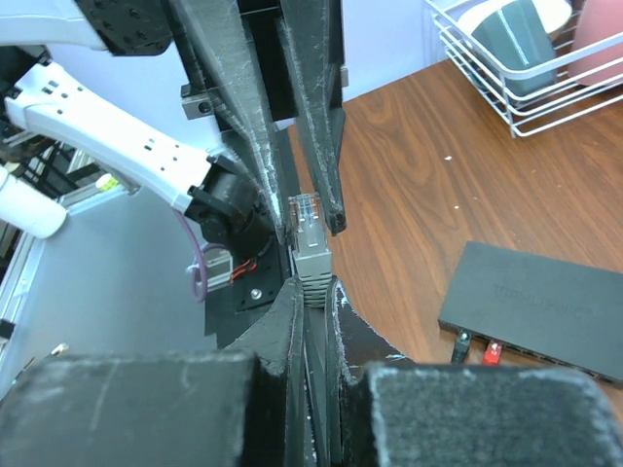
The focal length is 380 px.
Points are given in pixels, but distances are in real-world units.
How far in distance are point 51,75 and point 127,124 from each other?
81 millimetres

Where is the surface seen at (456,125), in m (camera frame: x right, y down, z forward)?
(0.201, -0.167, 0.561)

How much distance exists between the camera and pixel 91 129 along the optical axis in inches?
15.37

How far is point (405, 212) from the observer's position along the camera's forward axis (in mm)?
507

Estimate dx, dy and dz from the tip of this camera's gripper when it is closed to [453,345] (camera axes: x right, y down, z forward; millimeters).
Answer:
(139, 91, 242)

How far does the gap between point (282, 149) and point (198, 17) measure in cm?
56.7

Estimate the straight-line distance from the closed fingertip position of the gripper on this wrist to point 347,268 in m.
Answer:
0.344

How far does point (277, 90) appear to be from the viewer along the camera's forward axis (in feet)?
0.575

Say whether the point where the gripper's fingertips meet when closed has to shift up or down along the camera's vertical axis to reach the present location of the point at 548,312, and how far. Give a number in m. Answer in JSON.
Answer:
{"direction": "down", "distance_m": 0.050}

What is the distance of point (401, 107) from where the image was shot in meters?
0.628

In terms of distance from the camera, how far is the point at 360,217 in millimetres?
530

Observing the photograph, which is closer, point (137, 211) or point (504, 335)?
point (504, 335)

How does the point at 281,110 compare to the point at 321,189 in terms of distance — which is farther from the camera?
the point at 281,110

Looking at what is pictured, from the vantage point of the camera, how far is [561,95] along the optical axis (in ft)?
1.691

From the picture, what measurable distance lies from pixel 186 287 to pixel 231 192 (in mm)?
198

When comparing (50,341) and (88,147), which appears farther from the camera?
(50,341)

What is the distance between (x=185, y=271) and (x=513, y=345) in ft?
1.487

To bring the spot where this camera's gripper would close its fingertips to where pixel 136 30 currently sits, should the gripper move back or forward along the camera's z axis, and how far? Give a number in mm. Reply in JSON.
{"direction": "forward", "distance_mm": 87}

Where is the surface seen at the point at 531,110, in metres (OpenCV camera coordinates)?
(0.288, -0.176, 0.516)

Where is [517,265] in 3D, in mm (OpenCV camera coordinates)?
(202, 26, 389)

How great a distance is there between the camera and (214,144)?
76.3 cm

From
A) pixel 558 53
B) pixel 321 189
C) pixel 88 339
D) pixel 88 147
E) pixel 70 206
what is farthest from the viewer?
pixel 70 206

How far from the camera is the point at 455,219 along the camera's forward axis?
1.556ft

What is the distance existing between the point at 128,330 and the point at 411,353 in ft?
1.340

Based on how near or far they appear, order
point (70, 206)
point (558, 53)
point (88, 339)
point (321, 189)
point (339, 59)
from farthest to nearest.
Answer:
point (70, 206) > point (88, 339) > point (558, 53) > point (339, 59) > point (321, 189)

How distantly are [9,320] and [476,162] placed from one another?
805mm

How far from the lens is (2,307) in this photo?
687 millimetres
